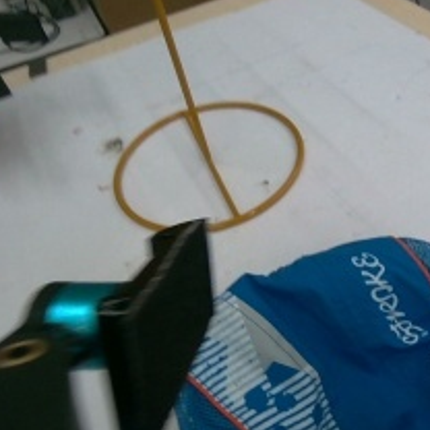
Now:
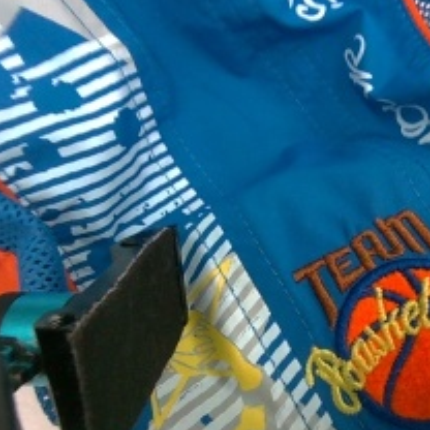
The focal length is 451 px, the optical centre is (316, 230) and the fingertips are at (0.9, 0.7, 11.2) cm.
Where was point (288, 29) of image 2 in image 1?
[398, 349]
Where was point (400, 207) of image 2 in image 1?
out of view
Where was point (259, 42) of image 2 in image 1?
[383, 356]
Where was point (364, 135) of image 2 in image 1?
out of view
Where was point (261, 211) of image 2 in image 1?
out of view
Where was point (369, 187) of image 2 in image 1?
out of view
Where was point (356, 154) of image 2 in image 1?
out of view
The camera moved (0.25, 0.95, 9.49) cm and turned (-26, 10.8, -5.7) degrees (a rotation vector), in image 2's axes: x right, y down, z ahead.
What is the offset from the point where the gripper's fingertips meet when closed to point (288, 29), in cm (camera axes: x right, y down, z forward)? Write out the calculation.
In image 1: (398, 349)
Lens distortion: small
Corrected for the turn = (398, 349) rotated by (26, -10.8, 5.7) degrees = (309, 143)
Shift in y = 143 - 29 = 114 px
Pixels from centre = 143 - 230 = -87 px
Depth = (focal length * move down - pixels from centre * move ahead) / shift = (451 * 0.95 - (-87) * 9.49) / 114 = (428.45 - (-825.63)) / 114 = 1254.08 / 114 = 11.0 cm
Right of the camera = (x - centre x) * depth / focal length = (288 - 316) * 11.0 / 451 = -0.7 cm
Down from the camera = (y - centre y) * depth / focal length = (29 - 230) * 11.0 / 451 = -4.9 cm
Offset = (right, down, depth) - fingertips = (-0.7, -4.9, 11.0) - (0.9, 0.7, 11.2) = (-1.6, -5.6, -0.2) cm
If I closed now, would that point be between the fingertips? no
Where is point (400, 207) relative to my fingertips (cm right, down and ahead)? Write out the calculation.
In image 1: out of view, so can't triangulate
Estimated depth ~ 9.8 cm
Right of the camera = (x - centre x) * depth / focal length = (400 - 316) * 9.8 / 451 = 1.8 cm
Down from the camera = (y - centre y) * depth / focal length = (207 - 230) * 9.8 / 451 = -0.5 cm
Offset = (right, down, depth) - fingertips = (1.8, -0.5, 9.8) - (0.9, 0.7, 11.2) = (0.9, -1.2, -1.4) cm
If I closed now, would that point be between the fingertips? maybe
